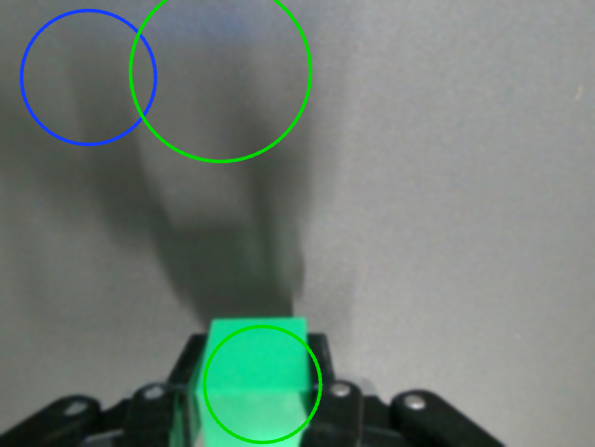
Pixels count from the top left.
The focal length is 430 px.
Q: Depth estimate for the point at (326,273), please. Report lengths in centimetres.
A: around 16.5 cm
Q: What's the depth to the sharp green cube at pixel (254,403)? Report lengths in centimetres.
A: around 13.1 cm
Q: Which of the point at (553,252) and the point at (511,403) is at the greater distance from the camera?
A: the point at (511,403)
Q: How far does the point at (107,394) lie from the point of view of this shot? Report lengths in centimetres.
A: around 18.2 cm
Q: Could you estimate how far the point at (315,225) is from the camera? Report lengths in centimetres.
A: around 15.5 cm
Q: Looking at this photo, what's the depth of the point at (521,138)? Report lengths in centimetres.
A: around 14.7 cm
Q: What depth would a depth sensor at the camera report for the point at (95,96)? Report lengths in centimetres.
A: around 12.9 cm
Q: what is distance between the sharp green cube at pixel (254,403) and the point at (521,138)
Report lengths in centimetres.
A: around 12.4 cm
